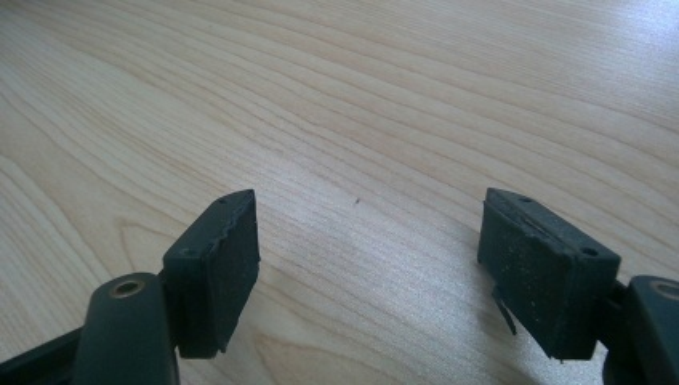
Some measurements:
<question>What's the depth to the spot at pixel [631, 32] (cm)?</question>
<answer>about 14.7 cm</answer>
<question>So how far is the spot at pixel [620, 113] from the spot at pixel [79, 318] (cm)?</question>
<answer>about 20.1 cm</answer>
<question>How far away does the spot at pixel [79, 318] sit from the point where this was shot (cm)?</question>
<answer>about 11.2 cm</answer>
<question>Which is at less depth: the spot at pixel [442, 329] or the spot at pixel [545, 101]?</question>
<answer>the spot at pixel [442, 329]</answer>
